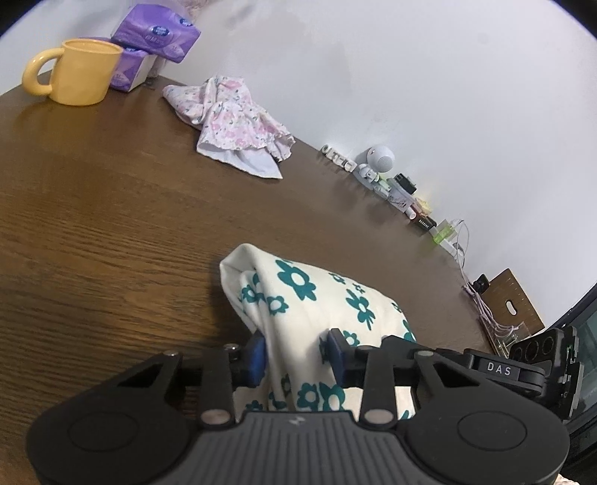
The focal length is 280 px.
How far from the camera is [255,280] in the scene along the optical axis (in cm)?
16.3

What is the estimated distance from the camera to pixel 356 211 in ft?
1.781

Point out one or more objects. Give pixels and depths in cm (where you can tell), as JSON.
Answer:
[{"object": "crumpled pink floral garment", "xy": [235, 119], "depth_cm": 36.2}, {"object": "yellow mug", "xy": [80, 71]}, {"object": "brown wooden table", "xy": [111, 223], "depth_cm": 17.3}]

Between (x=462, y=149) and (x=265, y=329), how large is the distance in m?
1.041

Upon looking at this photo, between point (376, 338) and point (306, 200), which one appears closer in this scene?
point (376, 338)

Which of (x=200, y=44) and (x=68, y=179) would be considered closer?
(x=68, y=179)

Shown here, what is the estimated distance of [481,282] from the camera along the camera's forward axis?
3.013ft

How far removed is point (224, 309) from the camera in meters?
0.194

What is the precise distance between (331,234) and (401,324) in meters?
0.202

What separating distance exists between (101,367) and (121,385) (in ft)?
0.232

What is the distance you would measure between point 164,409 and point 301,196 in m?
0.394

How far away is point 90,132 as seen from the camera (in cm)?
21.1

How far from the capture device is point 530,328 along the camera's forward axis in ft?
3.213

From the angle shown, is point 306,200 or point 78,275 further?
point 306,200

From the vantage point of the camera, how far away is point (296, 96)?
2.000ft

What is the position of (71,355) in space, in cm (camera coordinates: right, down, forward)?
(-11.9, 4.5, 10.5)

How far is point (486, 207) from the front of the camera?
43.07 inches

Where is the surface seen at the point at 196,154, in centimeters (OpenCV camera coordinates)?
(-12.9, -14.6, 31.2)
